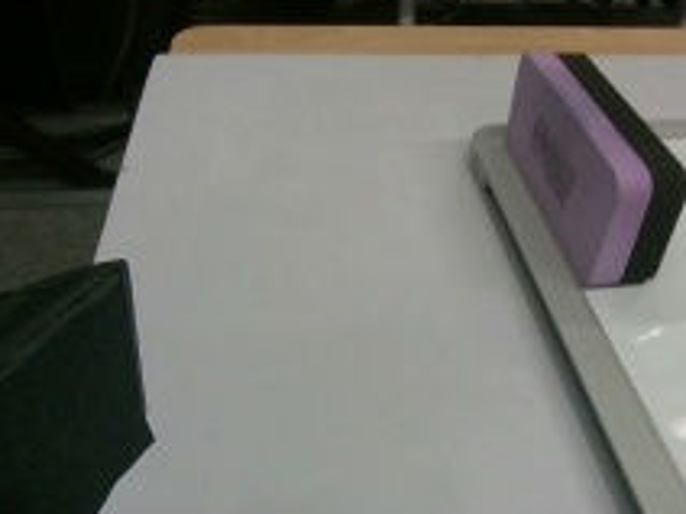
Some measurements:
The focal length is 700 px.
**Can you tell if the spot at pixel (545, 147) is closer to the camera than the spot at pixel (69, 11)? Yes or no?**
yes

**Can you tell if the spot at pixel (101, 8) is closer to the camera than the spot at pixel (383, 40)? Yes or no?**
no

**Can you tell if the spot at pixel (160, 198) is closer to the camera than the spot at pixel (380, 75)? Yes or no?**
yes

